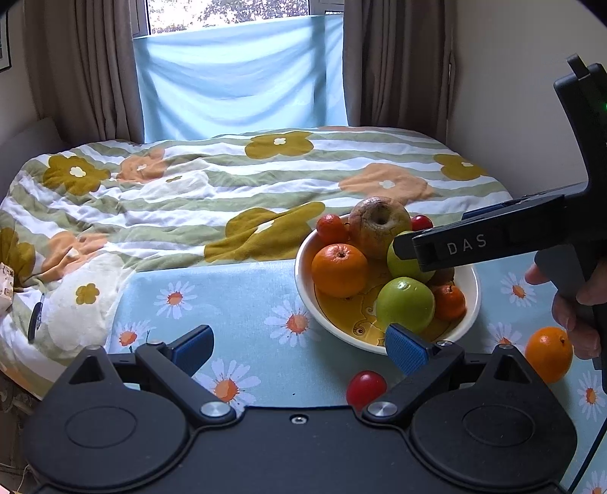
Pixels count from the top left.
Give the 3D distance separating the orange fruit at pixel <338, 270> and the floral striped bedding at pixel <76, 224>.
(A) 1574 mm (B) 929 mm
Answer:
B
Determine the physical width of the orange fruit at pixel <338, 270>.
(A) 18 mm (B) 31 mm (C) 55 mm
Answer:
C
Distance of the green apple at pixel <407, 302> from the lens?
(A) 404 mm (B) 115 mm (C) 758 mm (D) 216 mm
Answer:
D
